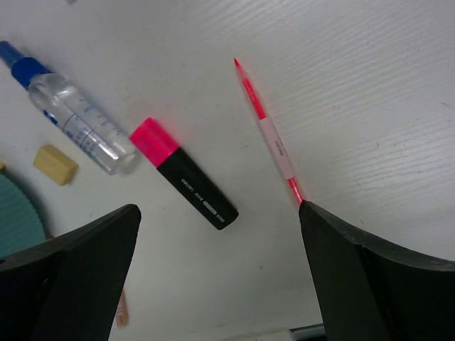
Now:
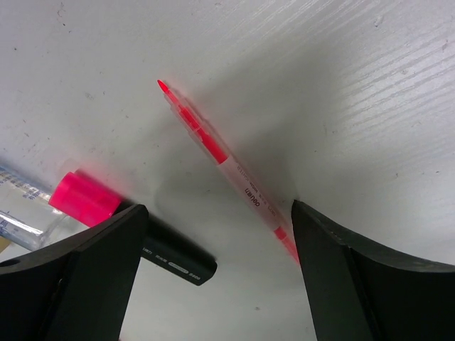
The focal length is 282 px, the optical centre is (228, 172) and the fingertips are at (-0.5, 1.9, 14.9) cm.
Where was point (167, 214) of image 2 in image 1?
[210, 162]
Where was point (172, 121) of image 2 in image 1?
[234, 87]
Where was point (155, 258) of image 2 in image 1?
[193, 196]
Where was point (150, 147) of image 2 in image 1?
[213, 106]
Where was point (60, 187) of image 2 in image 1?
[140, 126]
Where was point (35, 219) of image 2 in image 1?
[115, 148]
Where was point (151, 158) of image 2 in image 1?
[211, 115]
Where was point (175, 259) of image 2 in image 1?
[209, 199]
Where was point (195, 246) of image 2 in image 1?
[224, 196]
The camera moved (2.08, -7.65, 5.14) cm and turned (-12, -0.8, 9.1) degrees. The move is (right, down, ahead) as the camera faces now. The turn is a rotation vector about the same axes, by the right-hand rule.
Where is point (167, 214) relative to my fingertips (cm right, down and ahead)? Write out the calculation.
In image 1: (210, 162)
Lens distortion: small
Without the rotation = (210, 162) rotated by (12, 0.8, -9.1) degrees = (207, 105)
Disparity in y = 105 - 214 = -109 px
Pixels from centre = 105 - 172 = -67 px
Depth = (focal length * move down - pixels from centre * move ahead) / disparity = (282 * (-7.65) - (-67) * 5.14) / (-109) = (-2157.3 - (-344.38)) / (-109) = -1812.92 / (-109) = 16.6 cm
Right of the camera = (x - centre x) * depth / focal length = (167 - 228) * 16.6 / 282 = -3.6 cm
Down from the camera = (y - centre y) * depth / focal length = (214 - 172) * 16.6 / 282 = 2.5 cm
Offset = (right, down, depth) - fingertips = (-3.6, 2.5, 16.6) - (-0.5, 1.9, 14.9) = (-3.1, 0.6, 1.7) cm
Would closing now pinch that exact spot? maybe
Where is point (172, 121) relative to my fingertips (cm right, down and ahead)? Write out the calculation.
In image 1: (234, 87)
Lens distortion: small
Without the rotation = (234, 87) rotated by (12, 0.8, -9.1) degrees = (219, 17)
Disparity in y = 17 - 121 = -104 px
Pixels from centre = 17 - 172 = -155 px
Depth = (focal length * move down - pixels from centre * move ahead) / disparity = (282 * (-7.65) - (-155) * 5.14) / (-104) = (-2157.3 - (-796.7)) / (-104) = -1360.6 / (-104) = 13.1 cm
Right of the camera = (x - centre x) * depth / focal length = (172 - 228) * 13.1 / 282 = -2.6 cm
Down from the camera = (y - centre y) * depth / focal length = (121 - 172) * 13.1 / 282 = -2.4 cm
Offset = (right, down, depth) - fingertips = (-2.6, -2.4, 13.1) - (-0.5, 1.9, 14.9) = (-2.1, -4.3, -1.8) cm
Would closing now pinch that exact spot? no
